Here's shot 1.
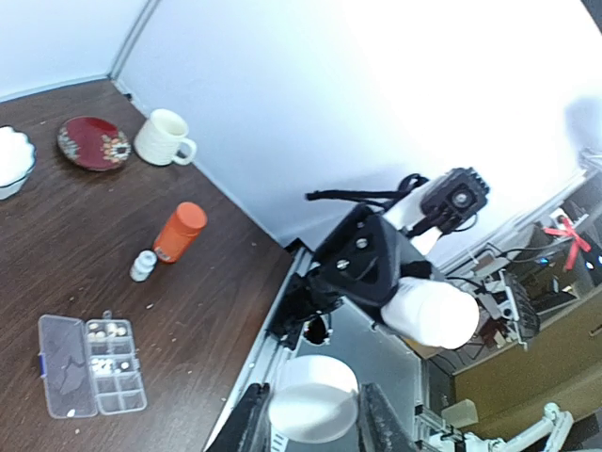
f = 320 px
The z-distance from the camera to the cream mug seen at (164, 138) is 58.3 cm.
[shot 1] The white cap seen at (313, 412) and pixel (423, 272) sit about 17.8 cm from each other.
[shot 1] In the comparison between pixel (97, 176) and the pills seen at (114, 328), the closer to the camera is the pills seen at (114, 328).
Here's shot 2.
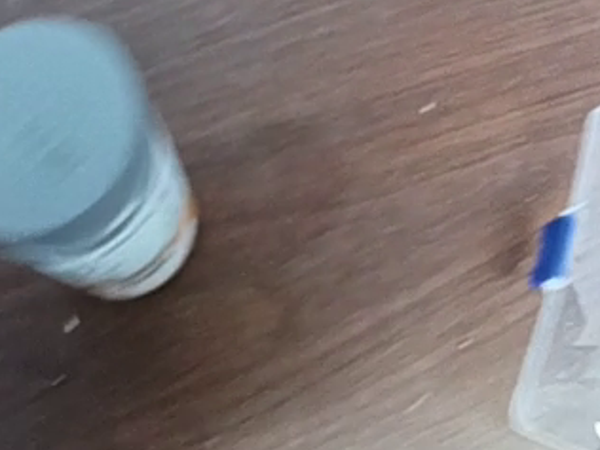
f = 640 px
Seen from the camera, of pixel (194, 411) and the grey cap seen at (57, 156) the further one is pixel (194, 411).
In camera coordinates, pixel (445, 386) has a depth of 22.6 cm.
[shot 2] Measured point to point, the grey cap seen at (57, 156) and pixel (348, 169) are 13.5 cm apart.
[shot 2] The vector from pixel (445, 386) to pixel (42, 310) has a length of 15.2 cm.
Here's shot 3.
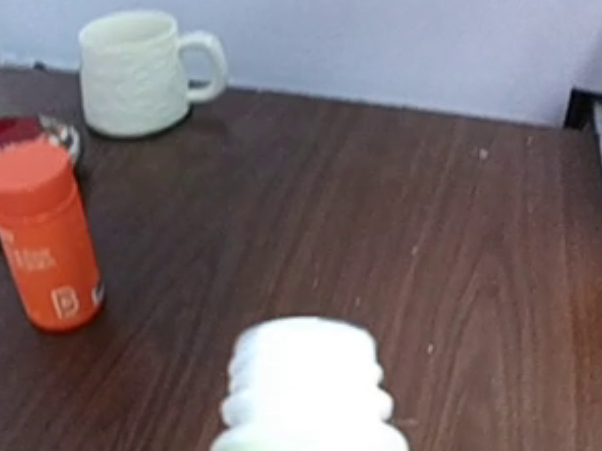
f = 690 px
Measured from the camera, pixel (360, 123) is 60.6 cm away.
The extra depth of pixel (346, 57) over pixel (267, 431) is 60.5 cm.
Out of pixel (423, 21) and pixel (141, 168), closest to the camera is pixel (141, 168).
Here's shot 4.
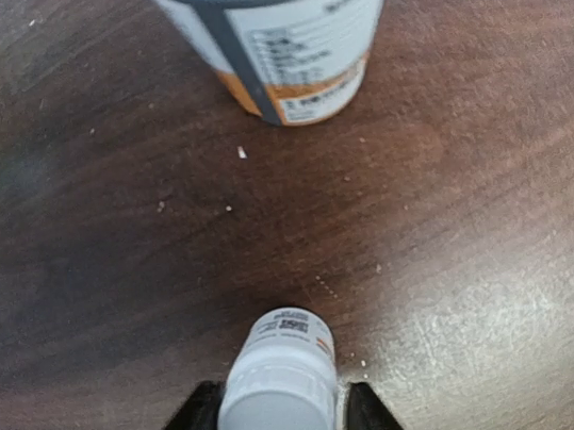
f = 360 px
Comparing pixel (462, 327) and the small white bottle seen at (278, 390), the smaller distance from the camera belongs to the small white bottle seen at (278, 390).
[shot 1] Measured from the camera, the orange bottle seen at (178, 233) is 46.6 cm away.
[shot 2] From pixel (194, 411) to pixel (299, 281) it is 6.0 cm.
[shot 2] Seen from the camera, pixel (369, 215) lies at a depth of 23.8 cm.
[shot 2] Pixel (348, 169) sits 24.2 cm from the camera.
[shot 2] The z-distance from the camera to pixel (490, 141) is 24.8 cm.
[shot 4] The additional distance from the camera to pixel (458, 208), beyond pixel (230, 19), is 7.3 cm.
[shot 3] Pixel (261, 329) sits 9.9 cm from the camera.
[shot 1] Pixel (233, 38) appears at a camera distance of 62.2 cm.
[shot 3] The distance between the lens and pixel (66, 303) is 39.5 cm.
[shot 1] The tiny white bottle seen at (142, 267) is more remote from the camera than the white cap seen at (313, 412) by 34.6 cm.
